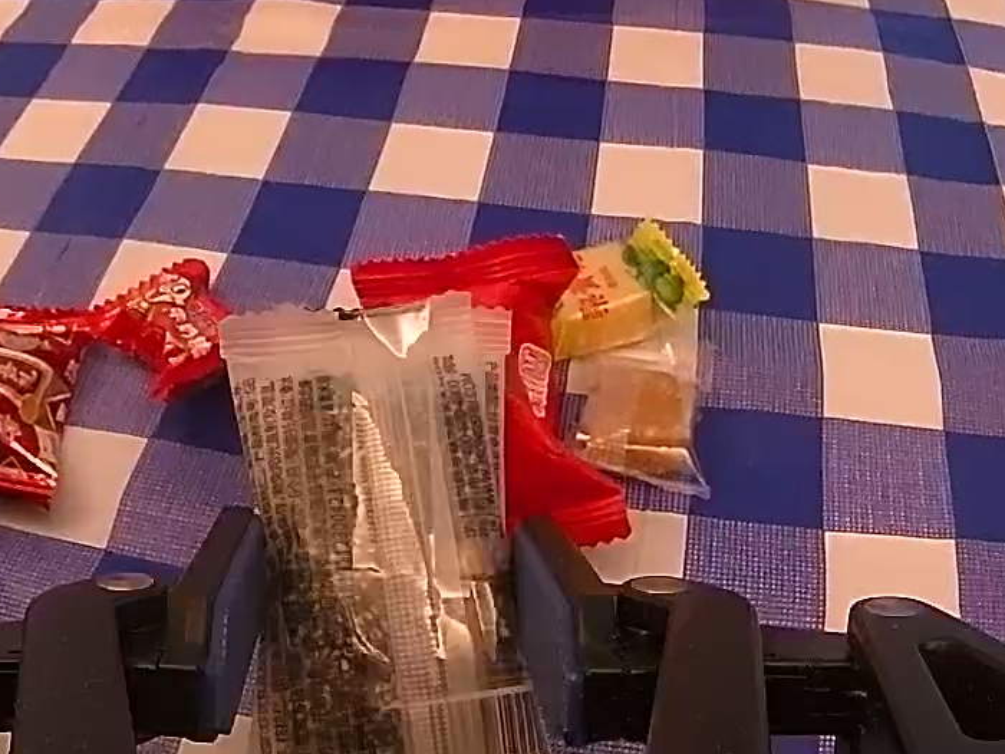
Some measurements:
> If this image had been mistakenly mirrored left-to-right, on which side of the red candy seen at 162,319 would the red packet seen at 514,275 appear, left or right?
left
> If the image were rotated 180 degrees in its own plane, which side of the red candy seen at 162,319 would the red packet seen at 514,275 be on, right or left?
left
